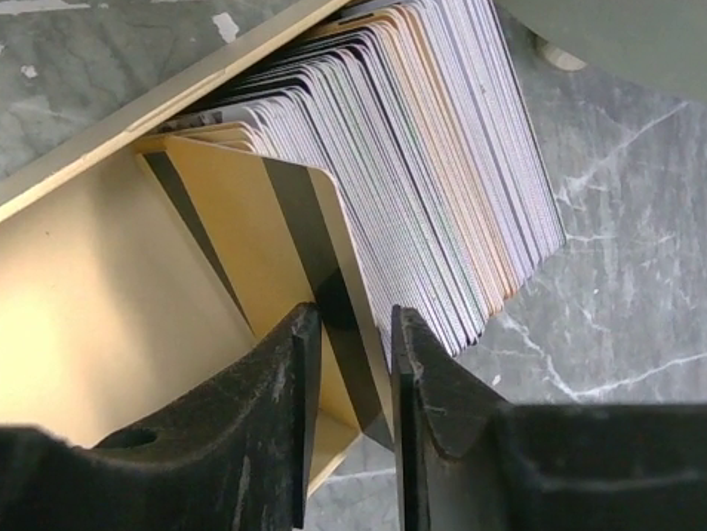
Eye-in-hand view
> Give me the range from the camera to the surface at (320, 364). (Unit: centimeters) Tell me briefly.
Roughly 16.6 cm.
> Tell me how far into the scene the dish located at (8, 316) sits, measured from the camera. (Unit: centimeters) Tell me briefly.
15.8 cm, roughly.
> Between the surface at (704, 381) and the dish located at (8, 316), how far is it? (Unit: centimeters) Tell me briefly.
About 38.8 cm apart.
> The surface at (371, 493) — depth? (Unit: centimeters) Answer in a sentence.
The depth is 24.2 cm.
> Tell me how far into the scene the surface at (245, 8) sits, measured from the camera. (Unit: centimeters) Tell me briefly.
Somewhere near 18.5 cm.
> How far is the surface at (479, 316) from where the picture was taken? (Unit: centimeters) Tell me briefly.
Around 17.1 cm.
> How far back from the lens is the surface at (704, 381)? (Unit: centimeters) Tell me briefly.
39.4 cm from the camera.
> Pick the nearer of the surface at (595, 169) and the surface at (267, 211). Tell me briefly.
Looks like the surface at (267, 211).
